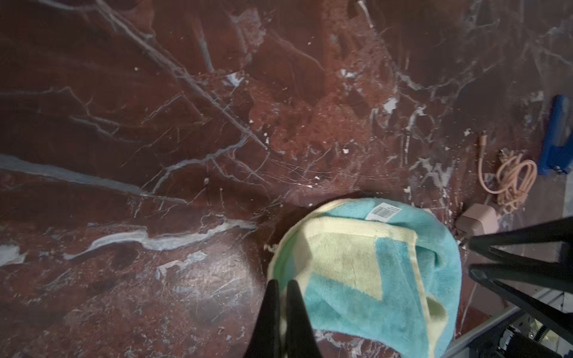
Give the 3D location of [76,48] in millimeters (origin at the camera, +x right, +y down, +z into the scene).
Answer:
(-129, -75, 124)

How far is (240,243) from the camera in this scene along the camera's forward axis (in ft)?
0.57

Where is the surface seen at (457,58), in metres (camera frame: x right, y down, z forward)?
(0.230, -0.150, 0.268)

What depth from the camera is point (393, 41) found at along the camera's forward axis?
0.730 ft

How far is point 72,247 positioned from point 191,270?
0.250 feet

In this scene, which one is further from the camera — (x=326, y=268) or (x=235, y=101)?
(x=326, y=268)

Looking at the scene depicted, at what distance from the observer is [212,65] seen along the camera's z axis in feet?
0.51

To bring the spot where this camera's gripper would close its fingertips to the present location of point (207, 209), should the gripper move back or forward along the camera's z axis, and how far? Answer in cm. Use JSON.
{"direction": "forward", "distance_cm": 6.8}

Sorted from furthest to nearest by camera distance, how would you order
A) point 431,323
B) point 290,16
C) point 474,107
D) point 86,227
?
point 474,107
point 431,323
point 290,16
point 86,227

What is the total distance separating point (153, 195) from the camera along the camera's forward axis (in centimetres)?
14.6

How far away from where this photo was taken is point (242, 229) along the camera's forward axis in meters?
0.17

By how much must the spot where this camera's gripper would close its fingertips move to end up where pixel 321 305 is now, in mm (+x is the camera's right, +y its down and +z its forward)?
(34, 58, 90)

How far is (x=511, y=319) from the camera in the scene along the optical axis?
1.262ft

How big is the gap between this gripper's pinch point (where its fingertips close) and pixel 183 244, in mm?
101

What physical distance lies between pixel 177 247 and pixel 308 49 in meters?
0.19

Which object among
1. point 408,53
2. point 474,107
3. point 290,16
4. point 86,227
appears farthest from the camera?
point 474,107

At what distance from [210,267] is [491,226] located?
373mm

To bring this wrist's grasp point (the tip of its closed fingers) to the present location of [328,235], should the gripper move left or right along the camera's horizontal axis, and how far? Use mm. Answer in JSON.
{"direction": "right", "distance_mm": 44}

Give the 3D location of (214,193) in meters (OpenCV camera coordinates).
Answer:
(-0.057, 0.011, 0.163)

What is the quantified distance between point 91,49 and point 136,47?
0.03m

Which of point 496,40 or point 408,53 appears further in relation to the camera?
point 496,40

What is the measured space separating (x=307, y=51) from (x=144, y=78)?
13.3 cm

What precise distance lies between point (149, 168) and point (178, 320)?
0.11 metres

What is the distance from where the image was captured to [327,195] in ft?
0.67

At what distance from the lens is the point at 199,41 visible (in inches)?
5.89

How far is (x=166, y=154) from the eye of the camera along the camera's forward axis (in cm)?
14.8

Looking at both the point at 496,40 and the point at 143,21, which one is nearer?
the point at 143,21
